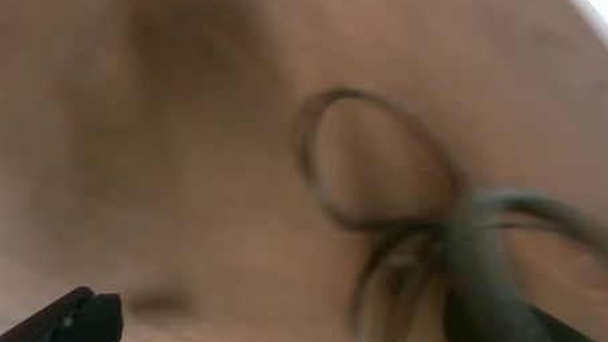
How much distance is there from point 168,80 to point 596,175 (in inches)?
20.66

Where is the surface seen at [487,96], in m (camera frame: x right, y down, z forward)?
(0.180, -0.074, 0.436)

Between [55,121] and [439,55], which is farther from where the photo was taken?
[439,55]

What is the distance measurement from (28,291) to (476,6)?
44.4 cm

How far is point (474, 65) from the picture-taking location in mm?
427

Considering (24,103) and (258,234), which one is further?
(258,234)

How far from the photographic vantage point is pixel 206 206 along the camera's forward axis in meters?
0.270

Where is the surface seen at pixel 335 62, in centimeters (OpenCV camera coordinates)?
(2.4, -8.3, 33.3)

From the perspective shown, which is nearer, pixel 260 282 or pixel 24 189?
pixel 24 189

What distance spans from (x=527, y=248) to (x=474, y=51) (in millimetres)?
205

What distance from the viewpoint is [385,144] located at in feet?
1.169

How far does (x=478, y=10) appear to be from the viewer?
438 millimetres

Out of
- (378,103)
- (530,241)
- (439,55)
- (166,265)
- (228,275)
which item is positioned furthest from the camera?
(530,241)

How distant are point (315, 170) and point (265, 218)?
2.07 inches

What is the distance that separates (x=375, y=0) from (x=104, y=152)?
24.9cm

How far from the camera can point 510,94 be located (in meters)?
0.458

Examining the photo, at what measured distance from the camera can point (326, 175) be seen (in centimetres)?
32.2

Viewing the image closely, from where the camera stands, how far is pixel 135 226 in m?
0.245

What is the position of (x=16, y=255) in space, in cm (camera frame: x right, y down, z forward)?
(-14.5, 4.2, 21.3)

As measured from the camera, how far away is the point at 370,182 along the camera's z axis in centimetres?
34.5

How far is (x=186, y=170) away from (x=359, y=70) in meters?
0.162

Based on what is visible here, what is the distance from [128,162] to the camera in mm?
245

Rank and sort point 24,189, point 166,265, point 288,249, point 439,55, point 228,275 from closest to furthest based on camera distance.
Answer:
point 24,189, point 166,265, point 228,275, point 288,249, point 439,55
